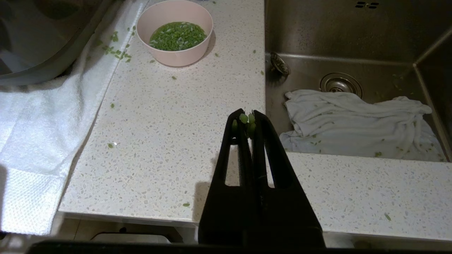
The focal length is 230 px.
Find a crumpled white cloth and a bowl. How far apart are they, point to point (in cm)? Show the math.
Crumpled white cloth: pixel (356, 119), depth ≈ 58.1 cm
Bowl: pixel (175, 53), depth ≈ 34.8 cm
Gap in the image plane ≈ 42.5 cm
Depth gap = 58.1 - 34.8 = 23.3 cm
Straight-line distance = √(gap in the image plane² + depth gap²) = √(42.5² + 23.3²) = 48.5 cm
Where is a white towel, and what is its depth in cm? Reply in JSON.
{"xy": [42, 123], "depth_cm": 32.8}
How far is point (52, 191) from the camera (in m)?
0.299
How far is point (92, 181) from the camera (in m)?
0.307
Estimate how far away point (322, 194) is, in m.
0.291
